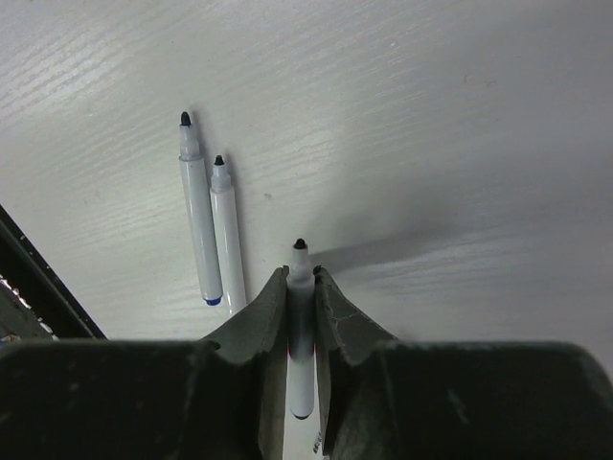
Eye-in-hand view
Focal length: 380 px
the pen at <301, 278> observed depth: 12.6 cm
